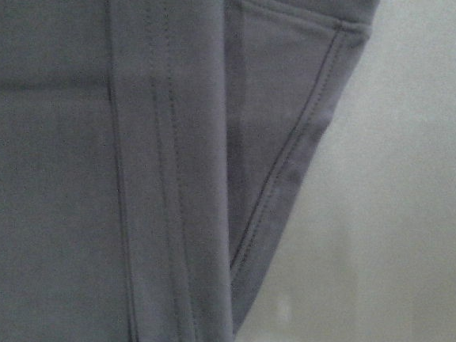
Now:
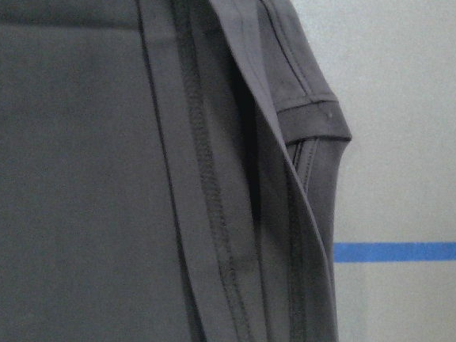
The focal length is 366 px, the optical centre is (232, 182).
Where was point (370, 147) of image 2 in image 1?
out of view
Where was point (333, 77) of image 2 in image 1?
out of view
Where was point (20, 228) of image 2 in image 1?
out of view
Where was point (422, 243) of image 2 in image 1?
out of view
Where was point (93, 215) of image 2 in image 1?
out of view
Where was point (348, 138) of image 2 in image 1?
out of view
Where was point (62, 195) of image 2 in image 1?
out of view
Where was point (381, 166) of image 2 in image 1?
out of view
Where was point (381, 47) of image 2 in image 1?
out of view
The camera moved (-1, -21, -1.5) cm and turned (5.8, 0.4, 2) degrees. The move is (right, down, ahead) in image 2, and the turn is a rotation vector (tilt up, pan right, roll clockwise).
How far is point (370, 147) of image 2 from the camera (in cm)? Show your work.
In image 1: out of view, so can't triangulate
Depth ≈ 18.7 cm
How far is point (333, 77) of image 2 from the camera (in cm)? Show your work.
In image 1: out of view, so can't triangulate
Depth ≈ 18.6 cm
